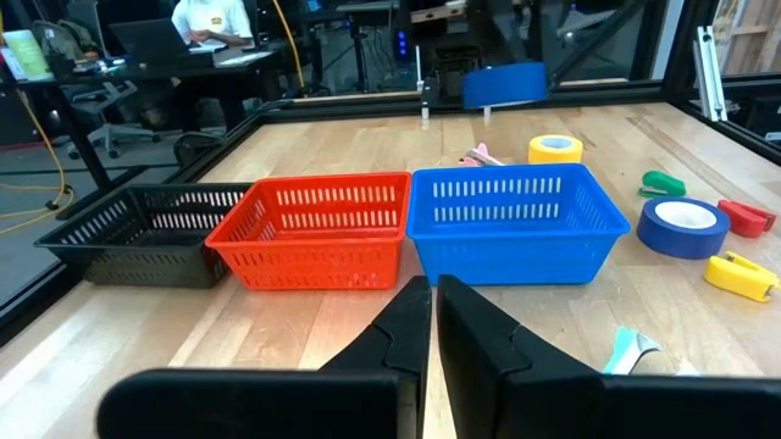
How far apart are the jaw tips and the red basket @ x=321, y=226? 0.306m.
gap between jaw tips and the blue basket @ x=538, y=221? 0.299m.
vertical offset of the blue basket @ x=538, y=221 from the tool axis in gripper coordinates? 0.072m down.
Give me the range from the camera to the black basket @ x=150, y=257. 0.319m.
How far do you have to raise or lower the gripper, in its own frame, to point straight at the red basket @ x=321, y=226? 0.085m down.
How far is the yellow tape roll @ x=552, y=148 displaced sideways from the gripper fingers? 0.166m right.
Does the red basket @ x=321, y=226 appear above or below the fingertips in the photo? Above.
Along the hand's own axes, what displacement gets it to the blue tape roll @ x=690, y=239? 0.228m right, 0.064m down, 0.197m forward.
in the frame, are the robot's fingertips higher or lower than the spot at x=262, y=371 Higher.
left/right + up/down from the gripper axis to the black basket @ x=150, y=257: 0.209m left, 0.080m down.
